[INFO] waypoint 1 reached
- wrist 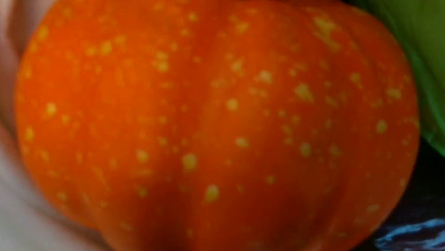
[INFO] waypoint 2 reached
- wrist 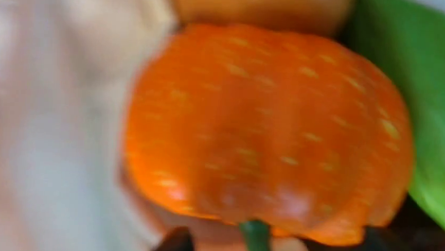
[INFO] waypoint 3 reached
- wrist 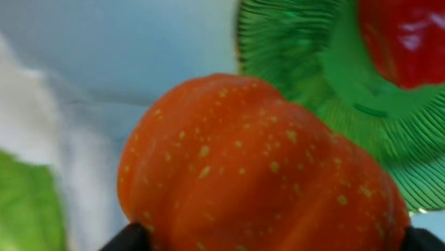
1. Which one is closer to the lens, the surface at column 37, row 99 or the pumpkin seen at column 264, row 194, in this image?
pumpkin seen at column 264, row 194
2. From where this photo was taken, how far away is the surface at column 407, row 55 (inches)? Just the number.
11.8
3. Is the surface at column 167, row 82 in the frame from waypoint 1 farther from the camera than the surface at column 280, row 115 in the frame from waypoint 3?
Nope.
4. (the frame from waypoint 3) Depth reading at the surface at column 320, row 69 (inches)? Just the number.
13.6
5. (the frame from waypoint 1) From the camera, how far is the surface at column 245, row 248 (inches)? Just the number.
3.1
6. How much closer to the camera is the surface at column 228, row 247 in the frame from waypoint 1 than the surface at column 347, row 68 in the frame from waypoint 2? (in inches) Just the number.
2.3
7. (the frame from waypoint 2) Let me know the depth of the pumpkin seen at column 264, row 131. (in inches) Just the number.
5.1
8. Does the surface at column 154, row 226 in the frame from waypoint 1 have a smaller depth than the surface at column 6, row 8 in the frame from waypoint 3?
Yep.
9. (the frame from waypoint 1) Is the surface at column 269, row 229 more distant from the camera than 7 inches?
Nope.
